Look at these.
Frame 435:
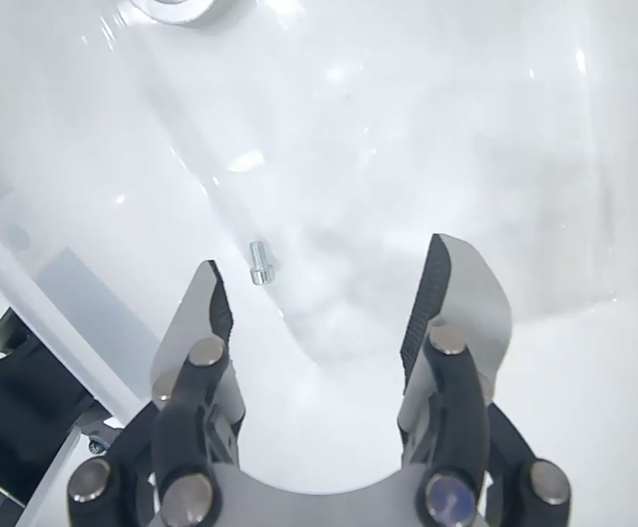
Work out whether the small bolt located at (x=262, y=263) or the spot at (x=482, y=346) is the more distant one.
The small bolt located at (x=262, y=263).

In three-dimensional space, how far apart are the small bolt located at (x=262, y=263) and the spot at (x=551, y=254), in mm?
Somewhere around 156 millimeters.

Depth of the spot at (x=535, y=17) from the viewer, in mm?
Depth: 115 millimeters.

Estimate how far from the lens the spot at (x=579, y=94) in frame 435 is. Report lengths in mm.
Looks like 126 millimeters.

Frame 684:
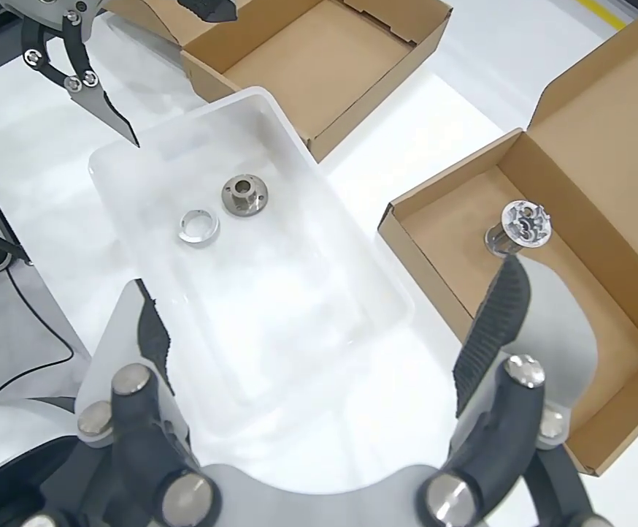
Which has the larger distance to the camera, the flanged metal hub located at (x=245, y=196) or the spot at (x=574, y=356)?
That would be the flanged metal hub located at (x=245, y=196).

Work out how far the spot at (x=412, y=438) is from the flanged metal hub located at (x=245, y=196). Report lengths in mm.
Best guess: 322 millimeters.

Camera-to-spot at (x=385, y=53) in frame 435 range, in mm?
The spot at (x=385, y=53) in frame 435 sits about 136 millimeters away.

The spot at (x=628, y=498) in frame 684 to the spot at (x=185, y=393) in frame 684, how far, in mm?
The distance is about 479 millimeters.

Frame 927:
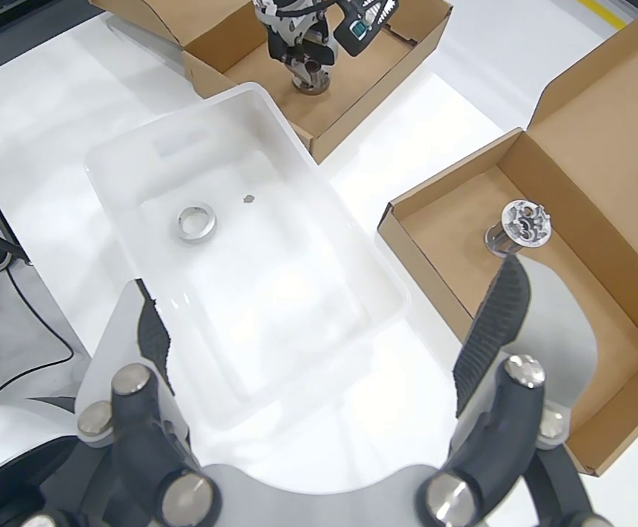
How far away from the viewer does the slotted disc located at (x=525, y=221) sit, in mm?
376 millimeters from the camera.

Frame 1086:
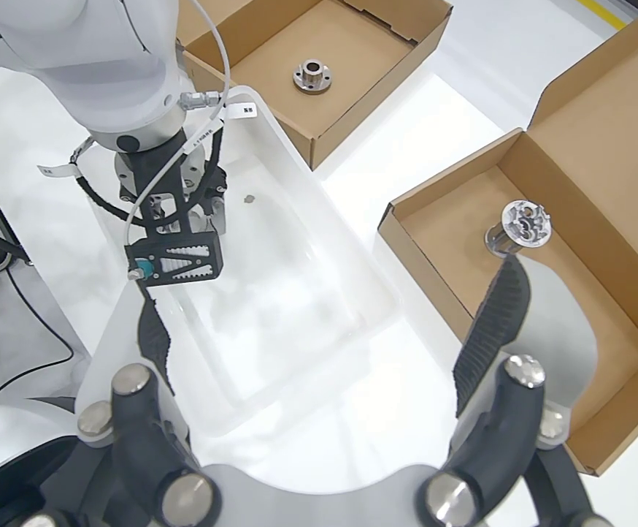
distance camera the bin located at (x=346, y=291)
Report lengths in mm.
Depth: 409 millimeters.

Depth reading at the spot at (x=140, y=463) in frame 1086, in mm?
Looks like 69 millimeters.

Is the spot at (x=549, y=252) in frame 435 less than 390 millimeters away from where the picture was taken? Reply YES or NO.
YES

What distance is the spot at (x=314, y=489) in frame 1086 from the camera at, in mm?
About 354 millimeters from the camera.

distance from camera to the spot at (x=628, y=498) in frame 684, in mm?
The depth is 345 millimeters.

